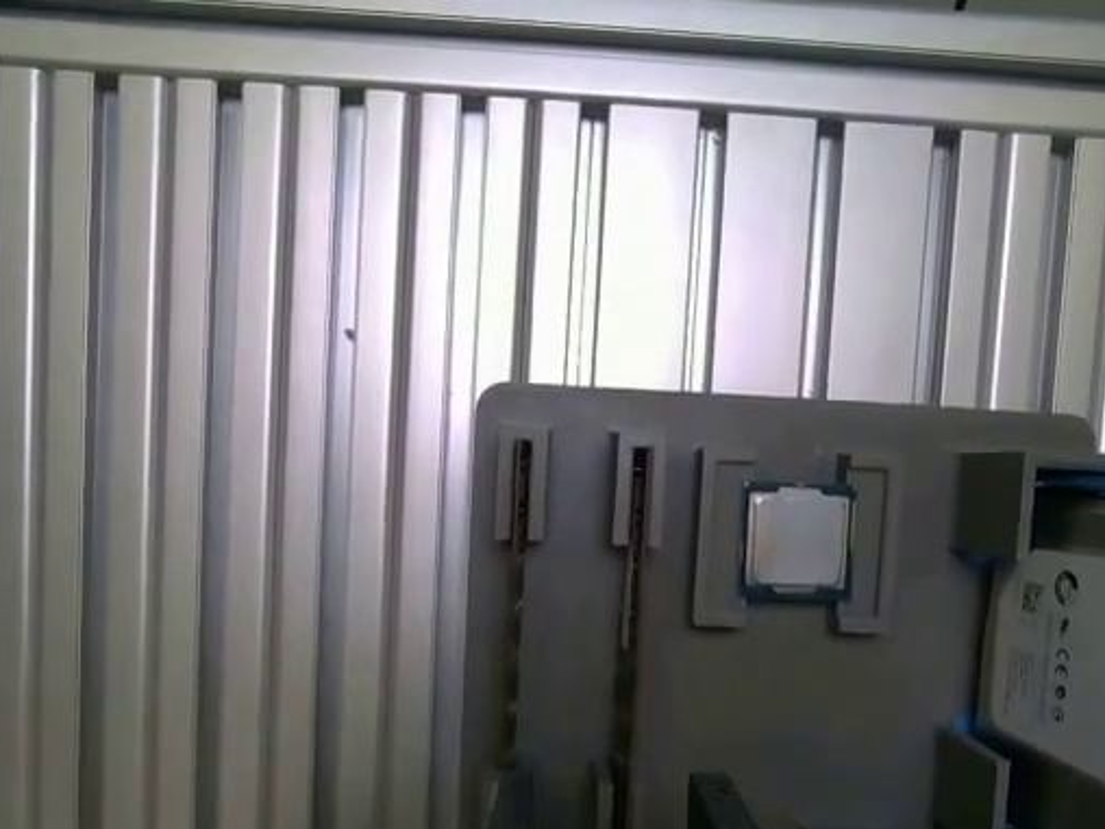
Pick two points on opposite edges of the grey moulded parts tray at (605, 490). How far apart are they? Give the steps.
Physical size ≈ 16.8 cm
Opposite edges: (466, 673), (970, 700)
Size in the image = √((970 - 466)² + (700 - 673)²) = 505 px
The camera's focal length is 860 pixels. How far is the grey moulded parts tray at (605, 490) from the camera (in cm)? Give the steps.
Depth = focal length · physical size / size in the image = 860 · 16.8 / 505 = 28.6 cm
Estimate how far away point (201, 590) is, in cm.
28.9
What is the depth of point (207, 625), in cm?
29.0
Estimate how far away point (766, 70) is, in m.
0.279
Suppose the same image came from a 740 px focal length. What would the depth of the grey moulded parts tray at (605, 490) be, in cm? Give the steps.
Depth = focal length · physical size / size in the image = 740 · 16.8 / 505 = 24.6 cm
